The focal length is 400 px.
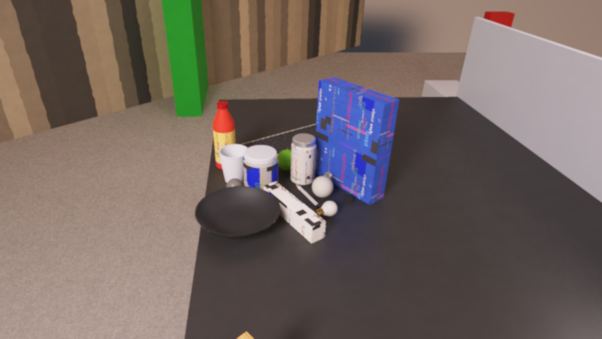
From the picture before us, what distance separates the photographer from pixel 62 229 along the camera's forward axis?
6.632 feet

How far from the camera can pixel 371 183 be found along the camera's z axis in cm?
97.7

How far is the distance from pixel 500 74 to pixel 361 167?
818 millimetres

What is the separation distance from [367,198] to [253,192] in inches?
11.22

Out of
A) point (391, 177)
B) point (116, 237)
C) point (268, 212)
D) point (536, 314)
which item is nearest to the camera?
point (536, 314)

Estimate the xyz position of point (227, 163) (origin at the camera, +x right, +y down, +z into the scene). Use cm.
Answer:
(-19.0, -1.5, 102.8)

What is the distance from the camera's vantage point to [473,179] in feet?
3.710

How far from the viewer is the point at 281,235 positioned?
0.891m

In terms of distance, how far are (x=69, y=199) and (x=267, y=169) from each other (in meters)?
1.775

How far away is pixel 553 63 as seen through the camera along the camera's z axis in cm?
120.1

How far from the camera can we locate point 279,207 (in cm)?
91.0

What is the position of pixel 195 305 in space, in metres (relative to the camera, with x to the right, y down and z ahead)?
(-0.188, 0.244, 0.713)

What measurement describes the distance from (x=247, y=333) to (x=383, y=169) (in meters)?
0.573

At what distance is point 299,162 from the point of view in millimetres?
1035

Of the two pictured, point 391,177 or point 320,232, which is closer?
point 320,232

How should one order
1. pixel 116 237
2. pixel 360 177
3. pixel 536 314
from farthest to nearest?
1. pixel 116 237
2. pixel 360 177
3. pixel 536 314

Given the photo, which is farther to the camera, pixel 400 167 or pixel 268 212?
pixel 400 167

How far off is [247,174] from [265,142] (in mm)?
276

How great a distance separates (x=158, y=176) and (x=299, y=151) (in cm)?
173.0

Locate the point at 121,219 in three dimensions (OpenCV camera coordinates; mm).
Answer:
(-949, 265, 2109)

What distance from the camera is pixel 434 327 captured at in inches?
27.14

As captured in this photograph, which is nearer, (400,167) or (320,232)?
(320,232)

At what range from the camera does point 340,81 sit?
1.002m
